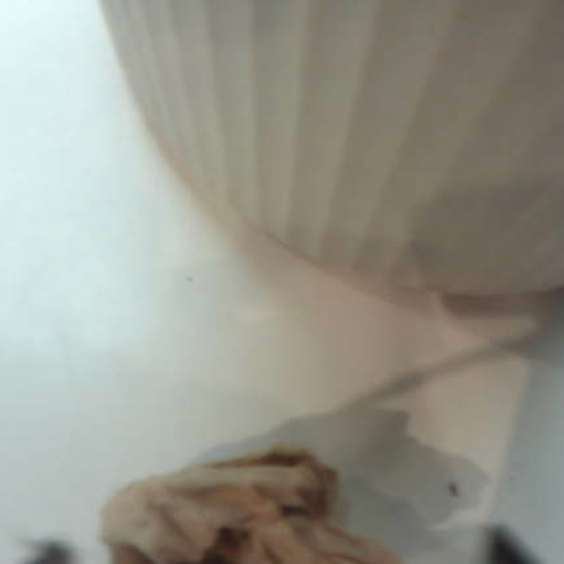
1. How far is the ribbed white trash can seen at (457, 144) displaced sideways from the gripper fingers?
For the ribbed white trash can seen at (457, 144): 2.8 centimetres to the right.
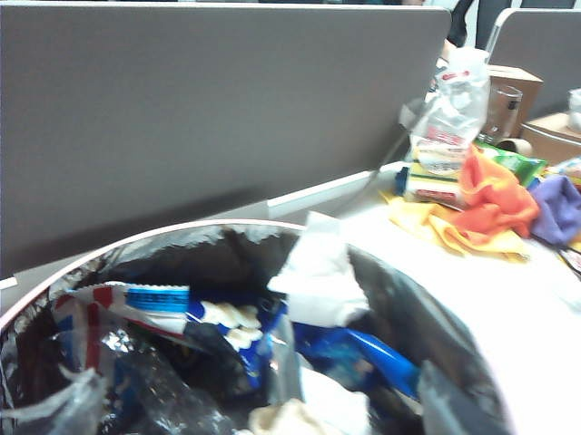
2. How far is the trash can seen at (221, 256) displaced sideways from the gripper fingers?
For the trash can seen at (221, 256): 4.3 centimetres to the left.
